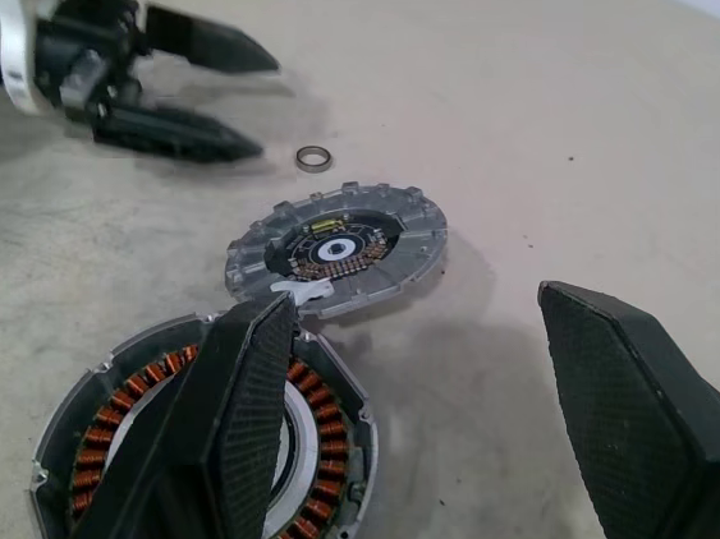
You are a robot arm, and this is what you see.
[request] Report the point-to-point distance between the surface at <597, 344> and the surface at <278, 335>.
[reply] 5.4 cm
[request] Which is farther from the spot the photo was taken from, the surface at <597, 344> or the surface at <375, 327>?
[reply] The surface at <375, 327>
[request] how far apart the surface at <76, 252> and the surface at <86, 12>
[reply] 12.2 cm
